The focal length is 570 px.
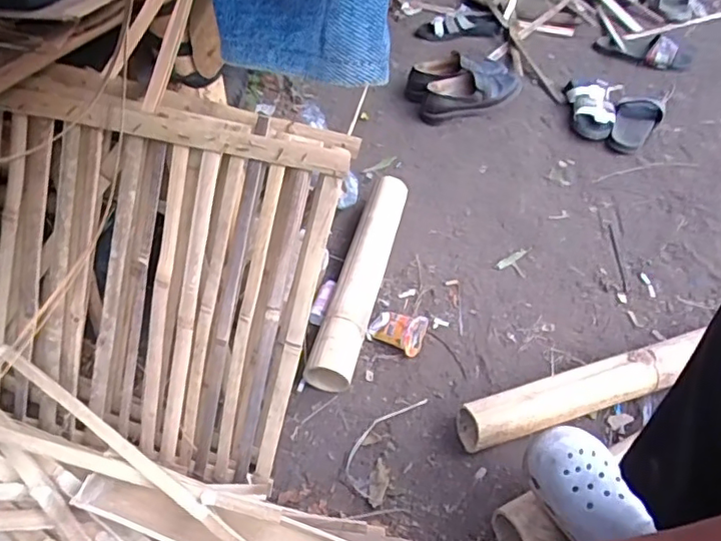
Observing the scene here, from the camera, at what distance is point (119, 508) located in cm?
74.3

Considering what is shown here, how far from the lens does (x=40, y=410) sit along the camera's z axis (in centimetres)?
84.5

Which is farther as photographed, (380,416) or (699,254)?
(699,254)

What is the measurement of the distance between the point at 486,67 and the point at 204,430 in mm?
1171

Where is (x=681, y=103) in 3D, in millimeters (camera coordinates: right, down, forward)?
(839, -436, 1553)

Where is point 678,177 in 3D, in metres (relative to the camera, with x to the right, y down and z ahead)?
(0.724, -0.210, 1.348)

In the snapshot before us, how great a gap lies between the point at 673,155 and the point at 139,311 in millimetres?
1261

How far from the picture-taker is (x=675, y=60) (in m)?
1.682

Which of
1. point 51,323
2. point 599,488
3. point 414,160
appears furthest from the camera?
point 414,160

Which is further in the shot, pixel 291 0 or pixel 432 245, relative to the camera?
pixel 432 245

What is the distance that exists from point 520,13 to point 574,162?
26.79 inches

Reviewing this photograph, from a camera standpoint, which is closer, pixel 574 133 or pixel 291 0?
pixel 291 0

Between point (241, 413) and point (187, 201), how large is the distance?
0.299m

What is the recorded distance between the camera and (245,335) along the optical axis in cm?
76.9

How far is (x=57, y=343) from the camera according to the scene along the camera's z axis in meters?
0.818

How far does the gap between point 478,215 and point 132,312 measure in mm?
747

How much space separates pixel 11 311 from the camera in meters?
0.836

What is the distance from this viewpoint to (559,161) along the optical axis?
1359 mm

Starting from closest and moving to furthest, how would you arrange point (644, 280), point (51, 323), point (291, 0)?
point (291, 0)
point (51, 323)
point (644, 280)

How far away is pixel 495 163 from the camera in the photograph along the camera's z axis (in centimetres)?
135.0

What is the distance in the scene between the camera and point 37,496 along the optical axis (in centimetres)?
74.2

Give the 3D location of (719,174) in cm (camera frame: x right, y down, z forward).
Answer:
(82.4, -21.9, 136.1)

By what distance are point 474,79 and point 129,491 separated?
3.906ft
